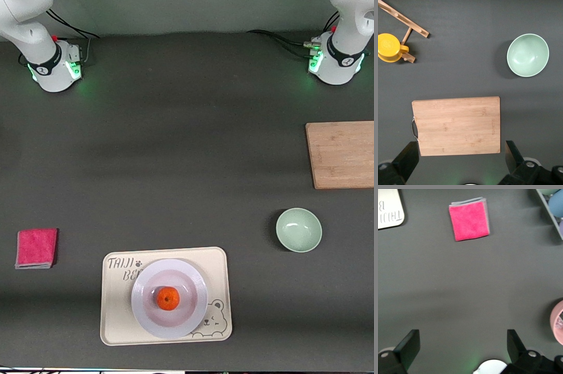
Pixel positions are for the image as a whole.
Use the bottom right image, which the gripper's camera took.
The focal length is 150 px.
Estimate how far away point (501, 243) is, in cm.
53.1
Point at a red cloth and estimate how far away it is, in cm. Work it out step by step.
Position in the image: (469, 218)
Edges: (466, 200), (473, 238)
Span in the image = √((473 - 466)² + (238 - 200)²) = 39 px
Actual span ≈ 12.5 cm
Distance from the camera = focal length × actual span / span in the image = 150 × 12.5 / 39 = 48.1 cm
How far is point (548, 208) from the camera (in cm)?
48.8
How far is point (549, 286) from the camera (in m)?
0.567
